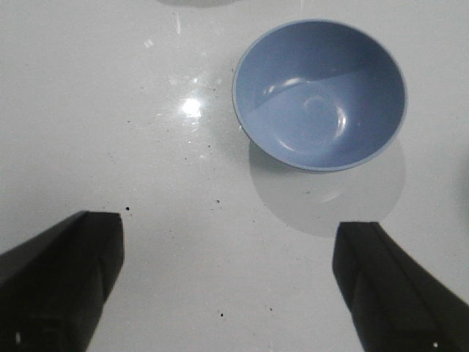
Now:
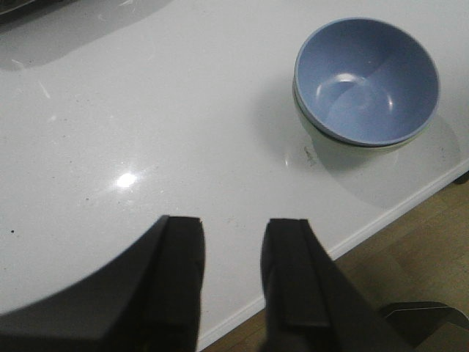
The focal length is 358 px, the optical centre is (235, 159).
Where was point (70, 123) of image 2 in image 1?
[217, 97]
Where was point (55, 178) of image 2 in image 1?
[186, 161]
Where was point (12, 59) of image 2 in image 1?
out of view
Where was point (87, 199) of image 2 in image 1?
[217, 203]
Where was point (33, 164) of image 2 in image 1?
[165, 134]
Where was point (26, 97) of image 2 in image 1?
[173, 45]
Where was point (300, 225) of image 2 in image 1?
on the gripper
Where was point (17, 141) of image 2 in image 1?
[153, 98]
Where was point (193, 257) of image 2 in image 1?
on the gripper
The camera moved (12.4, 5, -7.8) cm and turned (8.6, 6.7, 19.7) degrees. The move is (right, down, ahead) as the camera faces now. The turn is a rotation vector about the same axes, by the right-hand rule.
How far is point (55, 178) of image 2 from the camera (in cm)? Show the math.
Same point in image 1: (186, 161)
Lens distortion: small
Corrected for the turn = (186, 161) rotated by (-8.6, -6.7, -19.7) degrees = (155, 239)
Parallax in x = 155 - 55 = 100 px
Pixels from centre = 155 - 235 = -80 px
Depth = (focal length * move right - pixels from centre * move ahead) / parallax = (358 * 12.4 - (-80) * (-7.8)) / 100 = (4439.2 - 624) / 100 = 3815.2 / 100 = 38.2 cm
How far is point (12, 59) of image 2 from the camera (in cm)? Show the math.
Same point in image 1: out of view, so can't triangulate
Depth by eye ≈ 47.6 cm
